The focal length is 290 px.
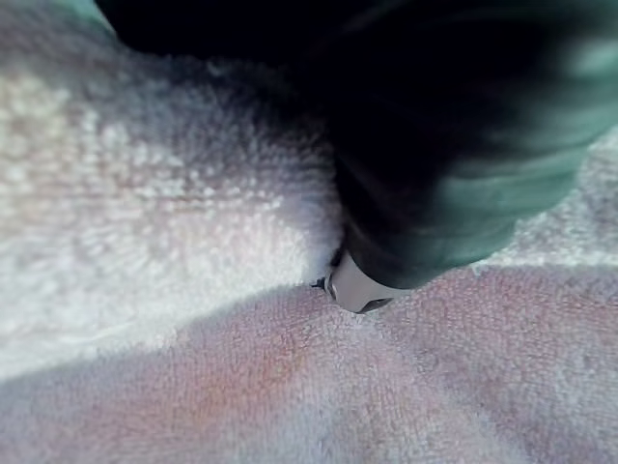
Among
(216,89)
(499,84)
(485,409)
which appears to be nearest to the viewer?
(499,84)

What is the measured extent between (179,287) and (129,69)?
5.3cm

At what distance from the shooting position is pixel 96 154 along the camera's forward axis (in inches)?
2.51

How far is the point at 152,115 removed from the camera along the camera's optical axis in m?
0.066

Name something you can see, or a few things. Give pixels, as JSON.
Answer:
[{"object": "terry cloth", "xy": [193, 242]}]

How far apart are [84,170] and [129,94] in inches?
0.76

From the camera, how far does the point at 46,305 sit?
6.9 cm

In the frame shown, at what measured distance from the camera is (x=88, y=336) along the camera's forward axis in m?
0.077

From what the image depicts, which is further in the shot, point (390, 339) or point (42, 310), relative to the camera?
point (390, 339)

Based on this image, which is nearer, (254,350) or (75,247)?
(75,247)

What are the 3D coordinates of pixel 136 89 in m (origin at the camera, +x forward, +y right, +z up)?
(0.063, -0.038, 0.033)

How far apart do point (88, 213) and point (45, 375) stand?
6.1 centimetres

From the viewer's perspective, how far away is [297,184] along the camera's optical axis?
0.081 meters

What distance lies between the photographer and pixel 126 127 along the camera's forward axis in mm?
64

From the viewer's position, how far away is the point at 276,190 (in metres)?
0.081

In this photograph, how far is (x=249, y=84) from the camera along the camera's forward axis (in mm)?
72

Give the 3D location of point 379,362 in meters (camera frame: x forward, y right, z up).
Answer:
(0.106, 0.023, -0.044)

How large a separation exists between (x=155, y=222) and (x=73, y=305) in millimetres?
28
